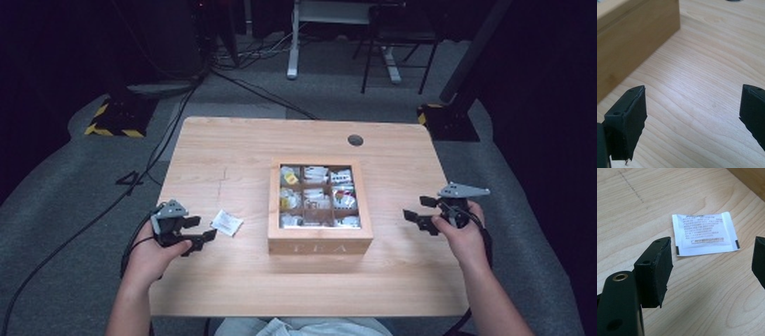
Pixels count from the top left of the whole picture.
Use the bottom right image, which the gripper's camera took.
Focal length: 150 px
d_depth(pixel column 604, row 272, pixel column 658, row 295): 6.4cm
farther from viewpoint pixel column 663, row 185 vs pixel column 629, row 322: pixel column 663, row 185
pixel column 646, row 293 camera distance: 8.0cm
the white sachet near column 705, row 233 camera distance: 16.6cm
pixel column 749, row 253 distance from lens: 15.7cm
